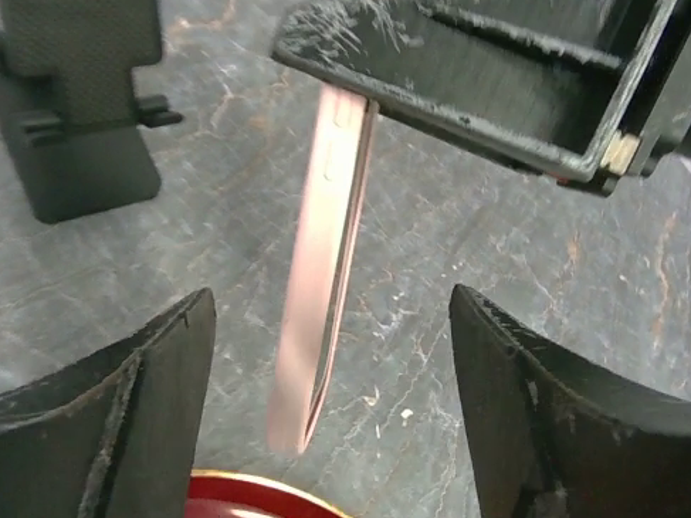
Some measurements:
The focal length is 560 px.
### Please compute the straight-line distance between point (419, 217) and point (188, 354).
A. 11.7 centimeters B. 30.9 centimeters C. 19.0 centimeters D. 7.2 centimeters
B. 30.9 centimeters

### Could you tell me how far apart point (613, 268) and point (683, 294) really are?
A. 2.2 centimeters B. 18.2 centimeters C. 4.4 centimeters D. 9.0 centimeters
D. 9.0 centimeters

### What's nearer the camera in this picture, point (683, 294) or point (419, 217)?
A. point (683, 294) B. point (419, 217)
B. point (419, 217)

